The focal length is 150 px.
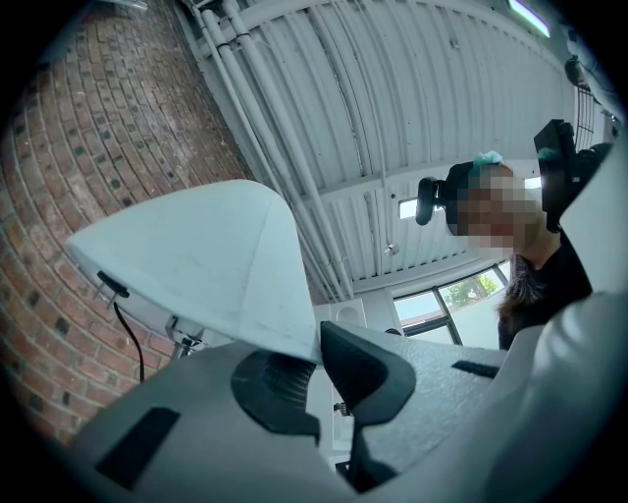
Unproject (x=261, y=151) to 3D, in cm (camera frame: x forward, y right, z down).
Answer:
(99.7, -41.7, -75.7)

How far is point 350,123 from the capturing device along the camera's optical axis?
1159 mm

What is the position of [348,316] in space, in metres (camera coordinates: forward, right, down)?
(1.247, 0.300, 0.607)

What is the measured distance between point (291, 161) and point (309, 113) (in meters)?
0.505

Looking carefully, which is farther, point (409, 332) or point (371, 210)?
point (409, 332)

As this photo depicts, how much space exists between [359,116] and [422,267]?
8.626 feet

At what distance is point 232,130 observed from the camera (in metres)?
0.914

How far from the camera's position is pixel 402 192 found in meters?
1.582

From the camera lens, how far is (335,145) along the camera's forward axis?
1315 mm

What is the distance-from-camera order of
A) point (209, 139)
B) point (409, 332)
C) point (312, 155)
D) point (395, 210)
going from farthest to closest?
1. point (409, 332)
2. point (395, 210)
3. point (312, 155)
4. point (209, 139)

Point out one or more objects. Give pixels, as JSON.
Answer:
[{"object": "shade", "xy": [195, 256]}]

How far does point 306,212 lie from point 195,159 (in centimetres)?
97.8

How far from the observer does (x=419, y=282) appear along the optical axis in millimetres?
2382

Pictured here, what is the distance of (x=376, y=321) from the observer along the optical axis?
2.160 metres

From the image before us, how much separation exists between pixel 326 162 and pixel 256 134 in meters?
0.759

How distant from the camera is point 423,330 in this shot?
1.989m

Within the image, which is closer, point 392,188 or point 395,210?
point 392,188

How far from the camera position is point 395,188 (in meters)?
1.558
